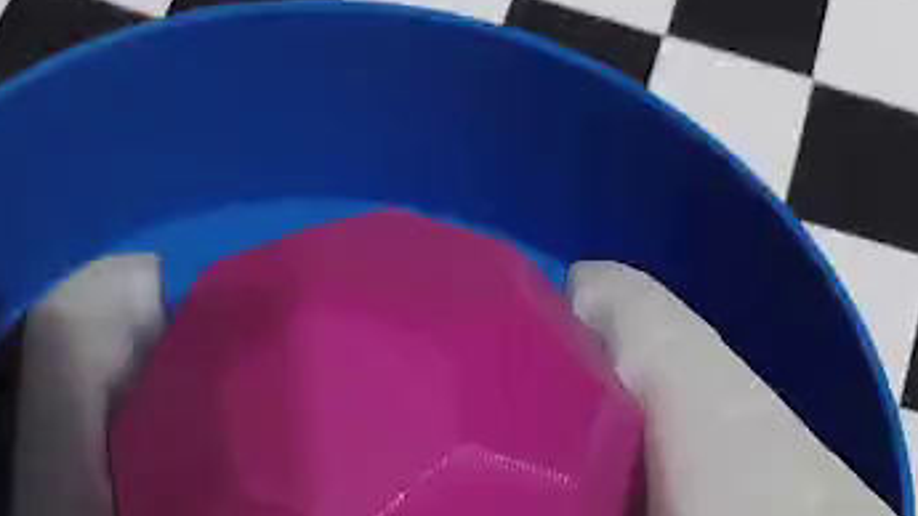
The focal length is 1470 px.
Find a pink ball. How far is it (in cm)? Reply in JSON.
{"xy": [379, 480], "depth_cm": 8.1}
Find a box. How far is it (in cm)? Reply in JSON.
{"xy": [317, 70], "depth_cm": 14.8}
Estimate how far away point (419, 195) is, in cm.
16.9
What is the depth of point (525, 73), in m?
0.143
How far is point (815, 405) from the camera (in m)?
0.132
